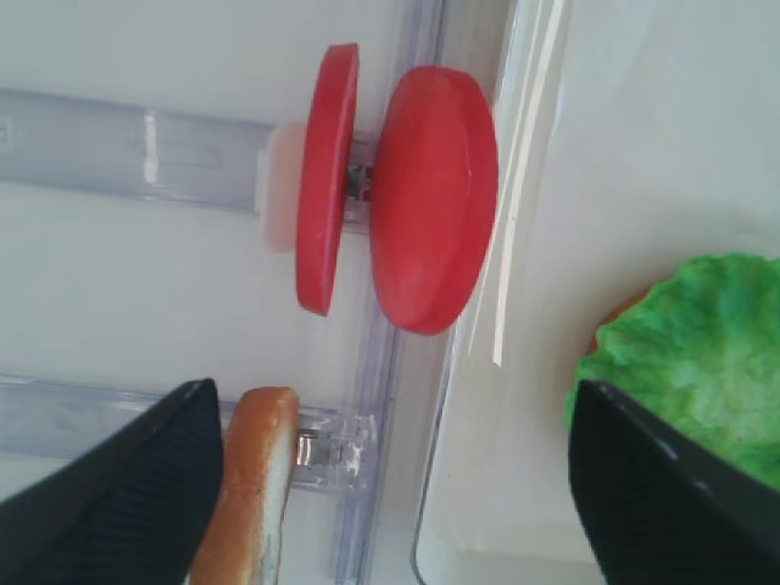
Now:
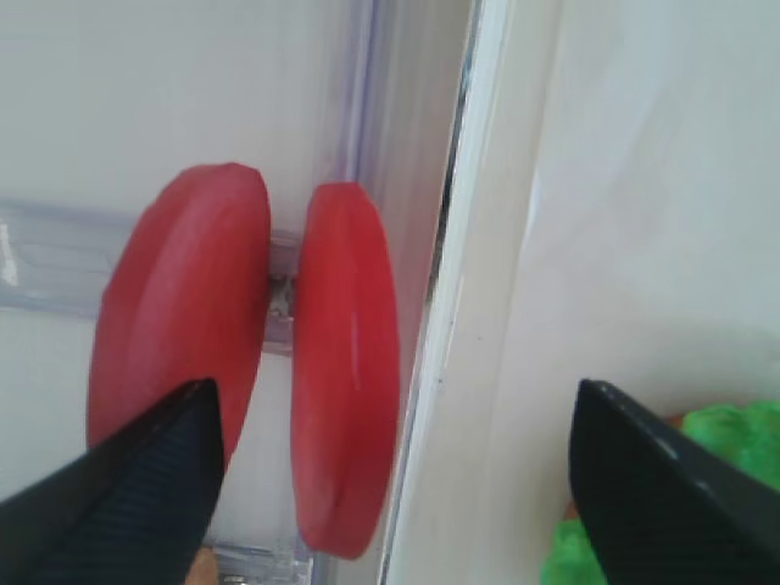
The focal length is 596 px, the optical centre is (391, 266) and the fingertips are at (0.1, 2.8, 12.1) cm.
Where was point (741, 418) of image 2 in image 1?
[720, 264]
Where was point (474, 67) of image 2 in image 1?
out of view
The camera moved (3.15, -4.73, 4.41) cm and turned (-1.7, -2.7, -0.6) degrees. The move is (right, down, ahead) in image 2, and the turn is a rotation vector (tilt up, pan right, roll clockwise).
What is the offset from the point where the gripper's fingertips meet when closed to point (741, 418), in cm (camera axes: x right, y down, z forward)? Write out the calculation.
In image 1: (720, 264)
Lens distortion: small
With the camera's turn undone = (720, 264) rotated by (1.7, 2.7, 0.6) degrees = (758, 250)
Parallax in y = 250 - 418 = -168 px
Pixels from centre = 250 - 266 = -16 px
Depth = (focal length × move down - pixels from centre × move ahead) / parallax = (596 × (-4.73) - (-16) × 4.41) / (-168) = (-2819.08 - (-70.56)) / (-168) = -2748.52 / (-168) = 16.4 cm
Right of the camera ≈ 9.5 cm
Down from the camera ≈ 4.1 cm
From the fingertips = (right, down, depth) - fingertips = (9.5, 4.1, 16.4) - (0.1, 2.8, 12.1) = (9.4, 1.3, 4.3) cm
Would closing now pinch that exact spot? no
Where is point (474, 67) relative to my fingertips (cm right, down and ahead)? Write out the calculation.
In image 1: out of view, so can't triangulate
Depth ≈ 16.4 cm
Right of the camera = (x - centre x) × depth / focal length = (474 - 391) × 16.4 / 596 = 2.3 cm
Down from the camera = (y - centre y) × depth / focal length = (67 - 266) × 16.4 / 596 = -5.5 cm
From the fingertips = (right, down, depth) - fingertips = (2.3, -5.5, 16.4) - (0.1, 2.8, 12.1) = (2.2, -8.3, 4.3) cm
Would closing now pinch that exact spot? no
